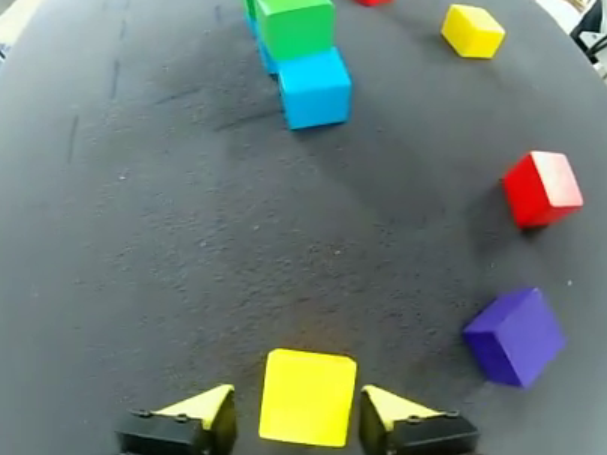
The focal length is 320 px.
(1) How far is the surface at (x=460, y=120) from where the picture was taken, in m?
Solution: That's 0.163 meters.
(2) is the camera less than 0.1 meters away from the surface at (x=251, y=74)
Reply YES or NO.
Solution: NO
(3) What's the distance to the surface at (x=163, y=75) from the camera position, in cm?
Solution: Approximately 18.0 centimeters.
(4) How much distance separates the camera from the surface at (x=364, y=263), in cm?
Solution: Its depth is about 13.7 centimeters.
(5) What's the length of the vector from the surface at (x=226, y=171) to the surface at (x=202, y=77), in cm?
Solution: It comes to 7.6 centimeters.
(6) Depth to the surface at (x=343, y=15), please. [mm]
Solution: The surface at (x=343, y=15) sits about 197 millimeters away.
